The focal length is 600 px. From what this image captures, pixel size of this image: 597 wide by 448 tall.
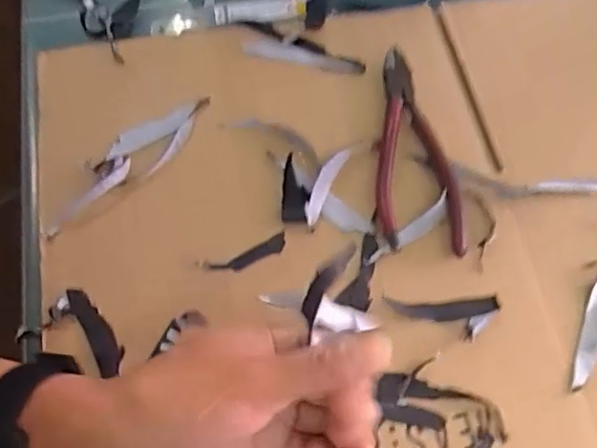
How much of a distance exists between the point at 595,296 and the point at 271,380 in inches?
8.63

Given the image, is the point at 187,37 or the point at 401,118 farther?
the point at 187,37

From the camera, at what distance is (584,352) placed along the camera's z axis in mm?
340

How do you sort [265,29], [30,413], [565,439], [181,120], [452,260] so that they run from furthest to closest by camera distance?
1. [265,29]
2. [181,120]
3. [452,260]
4. [565,439]
5. [30,413]

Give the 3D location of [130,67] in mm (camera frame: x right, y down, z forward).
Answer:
(-120, -112, 427)

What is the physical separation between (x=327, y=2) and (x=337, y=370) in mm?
315

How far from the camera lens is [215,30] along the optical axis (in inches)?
17.41

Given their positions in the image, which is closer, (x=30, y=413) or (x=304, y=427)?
(x=30, y=413)

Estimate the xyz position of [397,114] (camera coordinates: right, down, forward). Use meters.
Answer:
(0.067, -0.074, 0.405)

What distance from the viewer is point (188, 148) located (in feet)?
1.30

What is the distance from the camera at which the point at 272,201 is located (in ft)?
1.25

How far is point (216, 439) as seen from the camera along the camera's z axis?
23.3 centimetres

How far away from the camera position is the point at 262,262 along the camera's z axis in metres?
0.36

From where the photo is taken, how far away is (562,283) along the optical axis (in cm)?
35.9

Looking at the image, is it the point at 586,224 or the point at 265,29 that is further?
the point at 265,29

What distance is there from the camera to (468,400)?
327 millimetres

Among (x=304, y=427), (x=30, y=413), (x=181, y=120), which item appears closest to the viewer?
(x=30, y=413)

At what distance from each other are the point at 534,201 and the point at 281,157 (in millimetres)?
165

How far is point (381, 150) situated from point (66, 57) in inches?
9.20

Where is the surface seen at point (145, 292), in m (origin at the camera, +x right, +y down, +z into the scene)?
(-0.090, 0.041, 0.351)

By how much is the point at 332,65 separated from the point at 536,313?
0.22 meters

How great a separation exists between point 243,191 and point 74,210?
0.343 feet

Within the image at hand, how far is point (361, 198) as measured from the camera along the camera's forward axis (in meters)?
0.39
